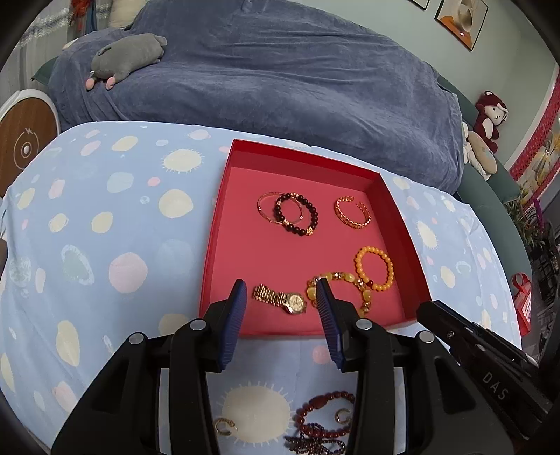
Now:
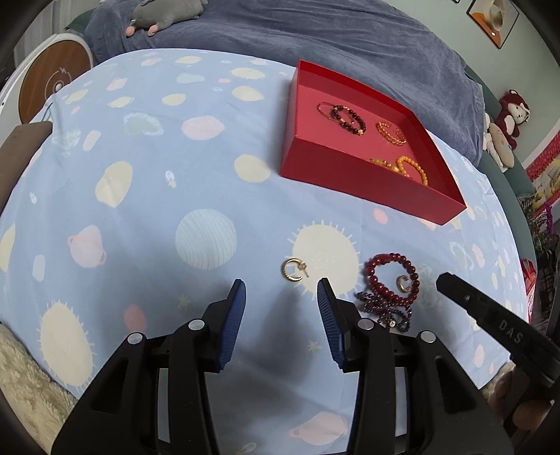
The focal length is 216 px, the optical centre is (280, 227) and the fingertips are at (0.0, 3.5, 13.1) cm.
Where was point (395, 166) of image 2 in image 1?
[351, 271]
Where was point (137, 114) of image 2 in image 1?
[71, 248]
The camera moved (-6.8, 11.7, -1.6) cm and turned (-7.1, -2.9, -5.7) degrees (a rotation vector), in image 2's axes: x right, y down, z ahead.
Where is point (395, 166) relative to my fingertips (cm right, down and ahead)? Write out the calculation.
Same point in image 1: (351, 271)
Lens distortion: too large to triangulate
Depth by eye ≈ 27.5 cm
Right of the camera ≈ 16.9 cm
Down from the camera ≈ -9.0 cm
From the fingertips = (right, down, depth) − fingertips = (16.9, -9.0, 27.5) − (0.0, 3.5, 13.1) = (16.9, -12.5, 14.4) cm
Between the fingers? no
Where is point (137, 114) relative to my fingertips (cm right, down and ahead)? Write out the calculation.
Same point in image 1: (71, 248)
Lens distortion: too large to triangulate
Depth by eye ≈ 19.4 cm
Right of the camera ≈ -17.6 cm
Down from the camera ≈ -13.8 cm
From the fingertips = (right, down, depth) − fingertips = (-17.6, -13.8, 19.4) − (0.0, 3.5, 13.1) = (-17.6, -17.3, 6.3) cm
Between the fingers? no
